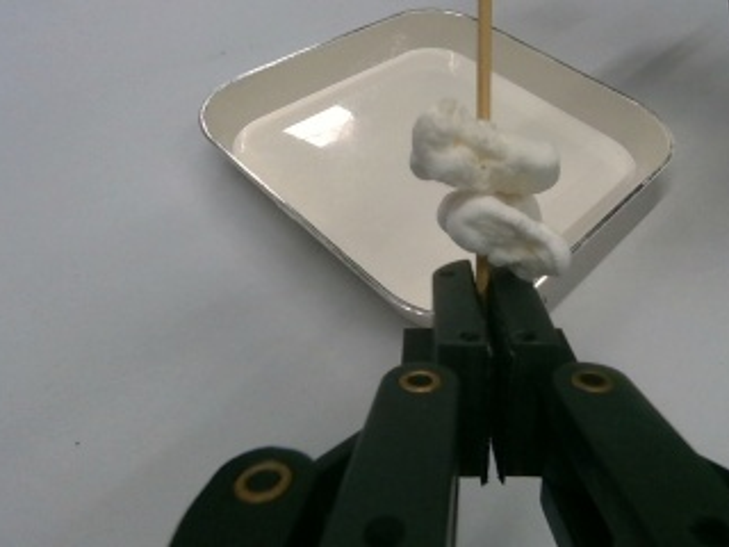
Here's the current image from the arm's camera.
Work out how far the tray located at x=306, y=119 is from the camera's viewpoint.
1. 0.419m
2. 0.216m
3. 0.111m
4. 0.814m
2
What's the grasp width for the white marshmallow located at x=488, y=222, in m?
0.014m
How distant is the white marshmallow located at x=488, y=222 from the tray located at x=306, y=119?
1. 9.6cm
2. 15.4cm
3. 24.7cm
2
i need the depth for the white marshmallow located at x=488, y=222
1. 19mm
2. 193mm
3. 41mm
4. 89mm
4
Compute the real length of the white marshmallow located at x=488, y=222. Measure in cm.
2.5cm
